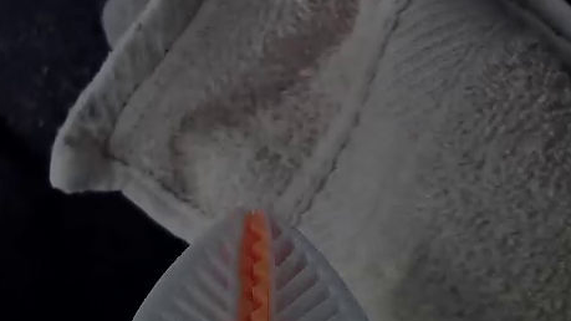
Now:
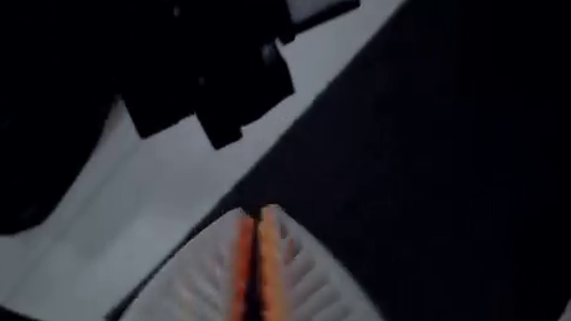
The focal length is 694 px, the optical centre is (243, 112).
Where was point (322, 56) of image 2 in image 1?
out of view
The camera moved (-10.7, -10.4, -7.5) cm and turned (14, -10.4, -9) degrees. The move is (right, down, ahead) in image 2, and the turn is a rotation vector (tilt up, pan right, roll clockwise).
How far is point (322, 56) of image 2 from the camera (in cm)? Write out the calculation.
Same point in image 1: out of view, so can't triangulate
Depth by eye: about 56.8 cm
